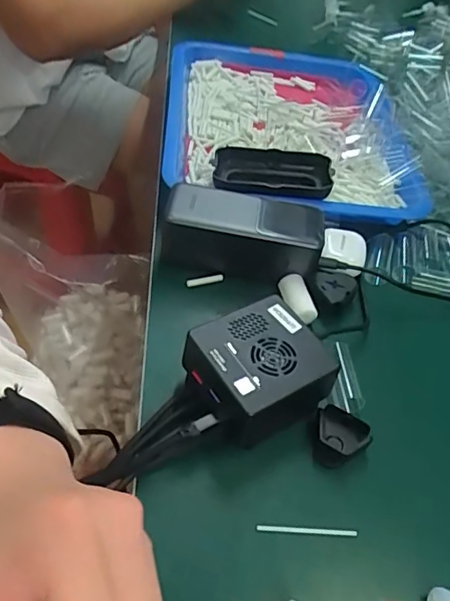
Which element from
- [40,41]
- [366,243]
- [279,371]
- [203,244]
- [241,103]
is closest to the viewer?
[279,371]

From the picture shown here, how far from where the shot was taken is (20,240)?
81.5 centimetres

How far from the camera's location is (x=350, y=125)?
1.975ft

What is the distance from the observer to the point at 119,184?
1447mm

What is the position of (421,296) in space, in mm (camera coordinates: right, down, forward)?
(168, -3, 444)

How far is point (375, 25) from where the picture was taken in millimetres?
808

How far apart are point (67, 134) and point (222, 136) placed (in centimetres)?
44.5

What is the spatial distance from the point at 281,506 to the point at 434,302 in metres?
0.23

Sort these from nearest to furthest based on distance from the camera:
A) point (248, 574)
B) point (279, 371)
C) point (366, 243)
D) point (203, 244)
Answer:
1. point (248, 574)
2. point (279, 371)
3. point (203, 244)
4. point (366, 243)

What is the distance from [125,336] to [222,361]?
75.1 centimetres

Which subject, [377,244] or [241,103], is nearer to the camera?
[377,244]

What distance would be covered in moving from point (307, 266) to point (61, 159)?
651mm

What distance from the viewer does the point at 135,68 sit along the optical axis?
39.25 inches

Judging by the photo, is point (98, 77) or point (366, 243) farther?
point (98, 77)

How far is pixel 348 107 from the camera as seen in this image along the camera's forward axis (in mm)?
633

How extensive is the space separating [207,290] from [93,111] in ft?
1.96

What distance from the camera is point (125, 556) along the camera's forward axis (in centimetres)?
17.0

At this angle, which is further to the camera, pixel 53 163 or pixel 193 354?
pixel 53 163

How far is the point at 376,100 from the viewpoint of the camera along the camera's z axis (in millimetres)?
636

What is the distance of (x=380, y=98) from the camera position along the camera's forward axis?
25.02 inches

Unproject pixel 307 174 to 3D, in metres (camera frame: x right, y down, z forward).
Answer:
(0.080, -0.121, 0.506)

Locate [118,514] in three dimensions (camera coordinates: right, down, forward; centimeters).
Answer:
(-3.6, 7.3, 17.8)

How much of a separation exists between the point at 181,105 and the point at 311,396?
0.38m
